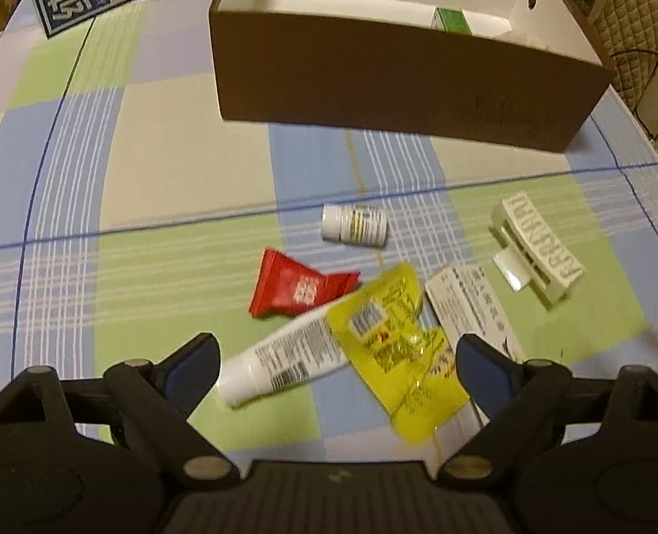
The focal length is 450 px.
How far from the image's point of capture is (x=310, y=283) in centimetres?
29.8

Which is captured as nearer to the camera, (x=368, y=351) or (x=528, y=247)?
(x=368, y=351)

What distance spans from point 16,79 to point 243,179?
1.068ft

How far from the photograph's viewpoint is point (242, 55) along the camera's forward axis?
0.314 metres

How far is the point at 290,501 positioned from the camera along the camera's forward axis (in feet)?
0.185

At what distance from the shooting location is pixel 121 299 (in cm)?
30.3

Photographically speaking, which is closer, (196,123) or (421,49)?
(421,49)

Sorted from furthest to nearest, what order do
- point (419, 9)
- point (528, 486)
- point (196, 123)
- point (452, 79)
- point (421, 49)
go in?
1. point (419, 9)
2. point (196, 123)
3. point (452, 79)
4. point (421, 49)
5. point (528, 486)

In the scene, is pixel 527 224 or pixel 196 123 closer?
pixel 527 224

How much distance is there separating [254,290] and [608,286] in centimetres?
30.0

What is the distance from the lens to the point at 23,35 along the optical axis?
1.395 feet

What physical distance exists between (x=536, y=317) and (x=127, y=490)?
33.1 cm

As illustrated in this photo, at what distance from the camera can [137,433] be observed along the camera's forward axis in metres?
0.073

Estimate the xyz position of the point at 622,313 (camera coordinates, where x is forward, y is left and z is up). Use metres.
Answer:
(0.330, -0.256, -0.045)

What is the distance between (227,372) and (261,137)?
214 millimetres

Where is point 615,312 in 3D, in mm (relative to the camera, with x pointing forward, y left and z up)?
(330, -248, -44)

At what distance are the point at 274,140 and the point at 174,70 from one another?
5.82 inches

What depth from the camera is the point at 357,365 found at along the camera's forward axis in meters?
0.278

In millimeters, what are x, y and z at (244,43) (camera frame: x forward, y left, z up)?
(303, 65, 168)

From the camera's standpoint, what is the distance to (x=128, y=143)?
36.4 centimetres

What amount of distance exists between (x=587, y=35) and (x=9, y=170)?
57.2cm

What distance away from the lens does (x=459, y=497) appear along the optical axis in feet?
0.183

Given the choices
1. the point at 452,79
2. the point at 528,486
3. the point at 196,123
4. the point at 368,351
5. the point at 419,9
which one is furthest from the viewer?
the point at 419,9
